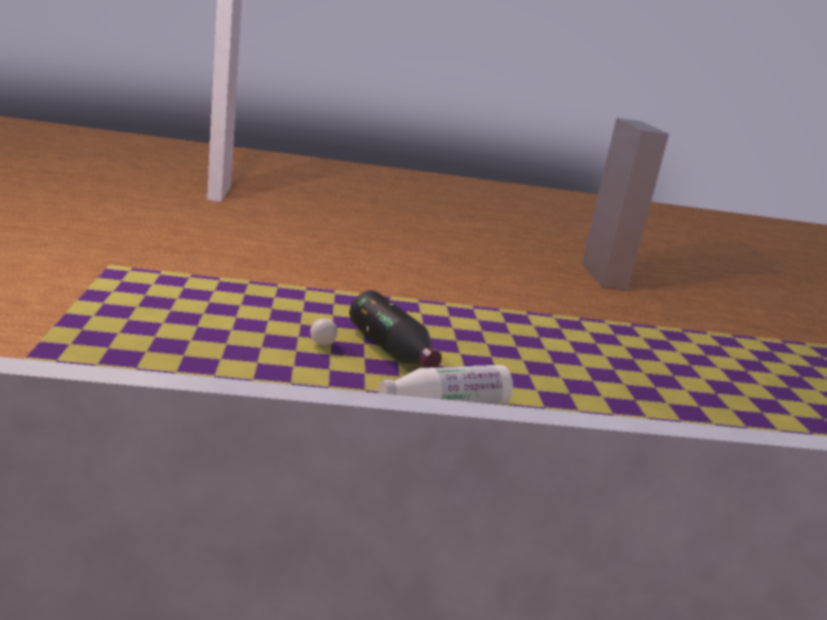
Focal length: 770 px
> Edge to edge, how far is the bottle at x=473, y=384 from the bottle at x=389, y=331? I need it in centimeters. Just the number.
4.0
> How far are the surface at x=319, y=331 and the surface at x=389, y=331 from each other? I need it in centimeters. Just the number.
10.2
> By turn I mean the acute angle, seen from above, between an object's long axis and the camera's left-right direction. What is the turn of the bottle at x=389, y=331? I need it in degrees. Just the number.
57
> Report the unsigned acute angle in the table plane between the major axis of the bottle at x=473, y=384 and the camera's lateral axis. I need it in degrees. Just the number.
22
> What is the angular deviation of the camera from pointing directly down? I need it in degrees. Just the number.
69
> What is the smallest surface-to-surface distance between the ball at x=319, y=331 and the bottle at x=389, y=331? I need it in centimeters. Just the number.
4.2
